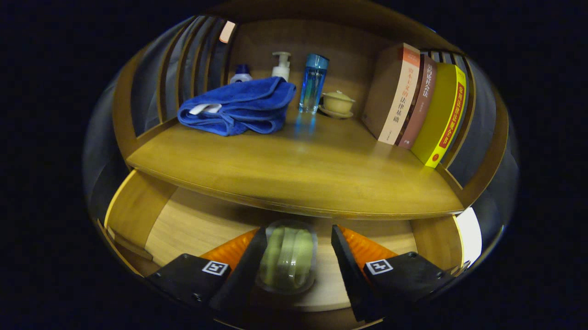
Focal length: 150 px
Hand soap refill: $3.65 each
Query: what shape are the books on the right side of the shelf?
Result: They're rectangular blocks standing upright.
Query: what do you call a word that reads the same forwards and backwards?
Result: a palindrome
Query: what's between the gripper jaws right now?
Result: A clear, see-through container or package with something pale green inside is between the jaws.
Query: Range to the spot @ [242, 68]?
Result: 0.295 m from the camera.
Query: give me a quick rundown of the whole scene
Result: A wide-angle view shows a wooden shelf with a blue towel, a few bottles, a small lidded cup and some thick upright books. Below it is an open wooden drawer, with the two gripper jaws around a clear item holding something green.
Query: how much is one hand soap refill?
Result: $3.65
